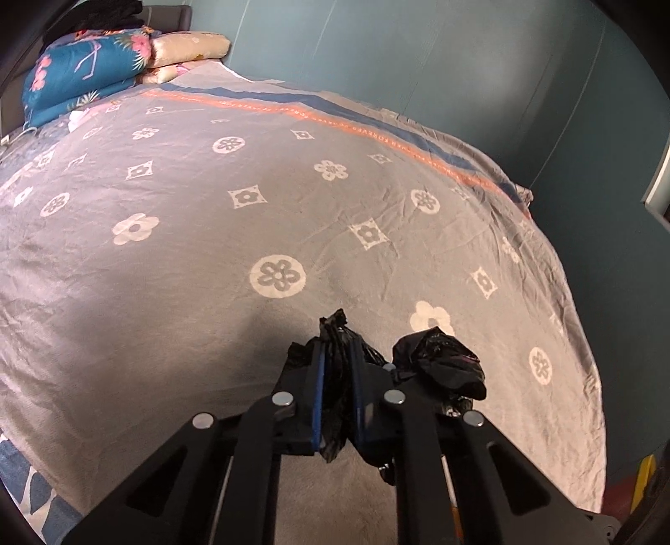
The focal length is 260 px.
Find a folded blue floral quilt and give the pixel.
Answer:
[84,76]

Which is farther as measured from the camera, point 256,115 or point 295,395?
point 256,115

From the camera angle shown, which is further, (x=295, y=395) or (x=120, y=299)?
(x=120, y=299)

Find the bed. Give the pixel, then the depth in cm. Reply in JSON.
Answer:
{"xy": [176, 268], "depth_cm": 17.0}

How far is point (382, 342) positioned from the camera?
18.3cm

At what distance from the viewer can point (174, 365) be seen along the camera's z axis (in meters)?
0.127

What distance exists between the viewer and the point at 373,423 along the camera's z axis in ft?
0.219

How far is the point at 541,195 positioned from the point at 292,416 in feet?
5.194

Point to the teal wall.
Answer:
(461, 63)

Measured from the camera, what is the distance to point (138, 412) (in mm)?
99

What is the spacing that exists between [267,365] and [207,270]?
0.087 metres

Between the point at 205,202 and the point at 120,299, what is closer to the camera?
the point at 120,299

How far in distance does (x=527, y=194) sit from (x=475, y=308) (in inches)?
27.27

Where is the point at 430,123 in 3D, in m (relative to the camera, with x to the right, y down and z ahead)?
(0.522, -0.885, 1.147)

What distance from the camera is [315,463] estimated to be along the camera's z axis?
4.53 inches

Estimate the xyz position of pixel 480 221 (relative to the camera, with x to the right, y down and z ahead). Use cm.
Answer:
(22.6, -9.8, 34.6)

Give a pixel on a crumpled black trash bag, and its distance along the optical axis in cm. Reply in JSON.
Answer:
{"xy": [440, 365], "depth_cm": 12.3}

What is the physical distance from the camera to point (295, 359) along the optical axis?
0.125 metres

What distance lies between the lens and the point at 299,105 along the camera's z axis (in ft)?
1.530

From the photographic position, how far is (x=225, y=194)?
0.240 m

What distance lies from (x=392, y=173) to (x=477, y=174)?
0.291 metres
